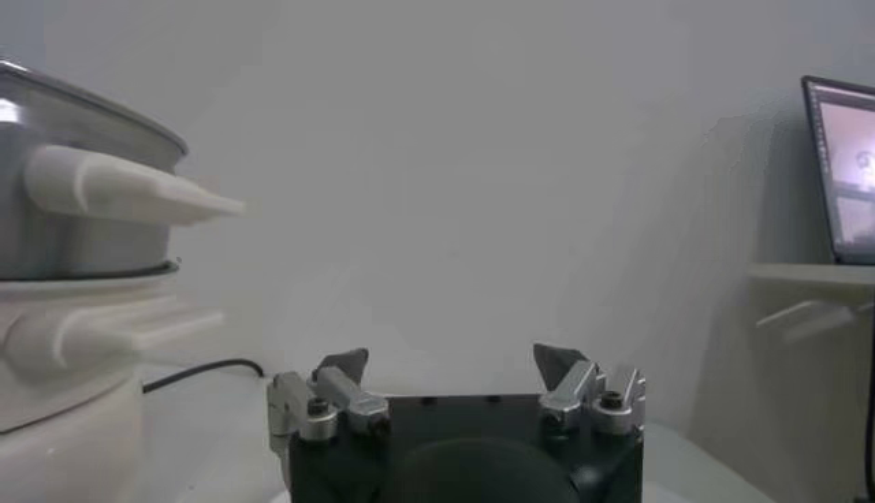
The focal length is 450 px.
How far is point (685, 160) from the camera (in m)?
0.58
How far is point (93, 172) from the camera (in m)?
0.16
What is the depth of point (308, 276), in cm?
54.7
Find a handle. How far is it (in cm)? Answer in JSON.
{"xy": [79, 182], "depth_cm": 15.8}
